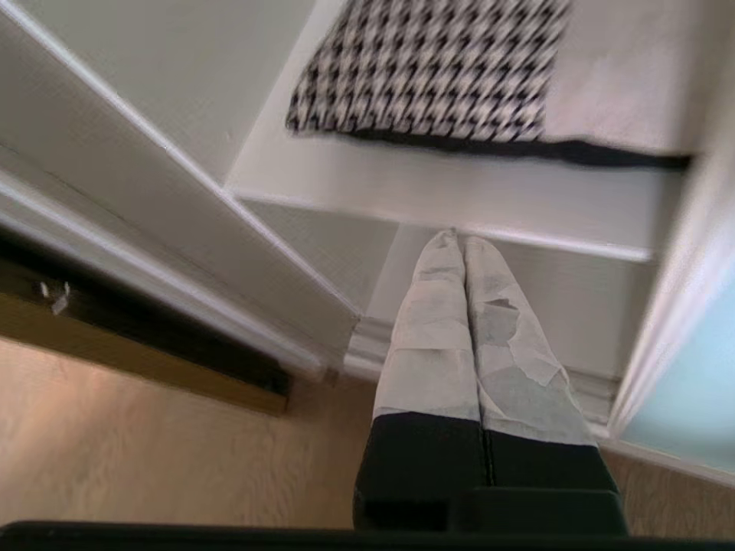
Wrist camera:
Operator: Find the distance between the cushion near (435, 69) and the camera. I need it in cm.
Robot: The depth is 41.9 cm.
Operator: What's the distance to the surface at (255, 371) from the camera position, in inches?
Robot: The camera is 40.4 in from the surface at (255, 371).
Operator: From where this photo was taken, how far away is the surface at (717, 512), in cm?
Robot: 72.1 cm or so.
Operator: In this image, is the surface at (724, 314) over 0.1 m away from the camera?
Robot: Yes
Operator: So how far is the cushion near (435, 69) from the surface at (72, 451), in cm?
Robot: My estimate is 126.9 cm.
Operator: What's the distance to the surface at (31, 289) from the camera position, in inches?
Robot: The depth is 24.4 in.
